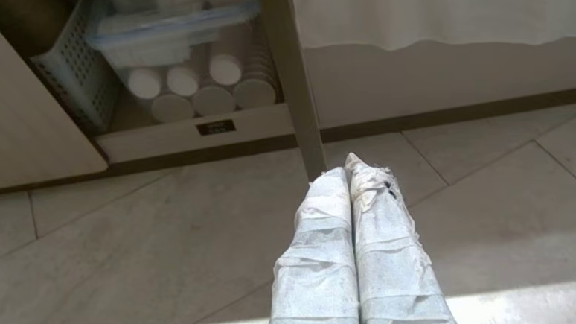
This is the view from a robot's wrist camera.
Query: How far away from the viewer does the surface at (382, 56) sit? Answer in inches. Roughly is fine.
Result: 32in
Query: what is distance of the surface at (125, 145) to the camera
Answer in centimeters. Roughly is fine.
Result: 95cm
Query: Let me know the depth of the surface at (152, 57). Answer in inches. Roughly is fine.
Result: 33in
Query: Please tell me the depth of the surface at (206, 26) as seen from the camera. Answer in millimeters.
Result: 766mm
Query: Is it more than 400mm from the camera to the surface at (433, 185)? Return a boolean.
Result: true
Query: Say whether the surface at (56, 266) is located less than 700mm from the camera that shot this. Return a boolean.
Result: false
